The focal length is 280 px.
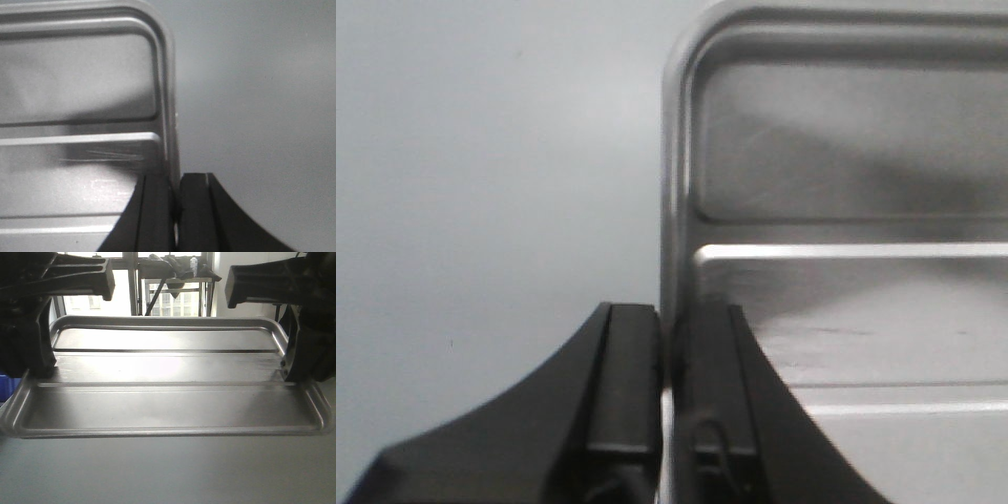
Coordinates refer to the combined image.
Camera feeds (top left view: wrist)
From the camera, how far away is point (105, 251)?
0.07 m

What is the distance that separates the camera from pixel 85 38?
0.420ft

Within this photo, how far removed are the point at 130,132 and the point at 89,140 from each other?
0.02 metres

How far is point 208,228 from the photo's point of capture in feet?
0.28

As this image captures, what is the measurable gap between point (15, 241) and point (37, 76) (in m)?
0.08

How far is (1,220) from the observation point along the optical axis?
14.6 cm

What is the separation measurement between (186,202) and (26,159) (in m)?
0.09

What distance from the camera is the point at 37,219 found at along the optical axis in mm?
145

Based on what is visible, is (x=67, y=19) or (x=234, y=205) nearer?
(x=234, y=205)

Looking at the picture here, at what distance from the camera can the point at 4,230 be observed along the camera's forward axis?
145mm

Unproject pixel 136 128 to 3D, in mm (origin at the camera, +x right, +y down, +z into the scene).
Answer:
(-15, 1, 131)

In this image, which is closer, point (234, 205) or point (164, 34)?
point (234, 205)

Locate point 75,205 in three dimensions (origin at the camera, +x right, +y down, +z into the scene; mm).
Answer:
(-46, 39, 142)

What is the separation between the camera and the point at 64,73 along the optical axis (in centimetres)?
12.8

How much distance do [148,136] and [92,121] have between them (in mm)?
27

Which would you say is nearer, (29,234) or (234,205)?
(234,205)

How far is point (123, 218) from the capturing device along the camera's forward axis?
0.09 meters
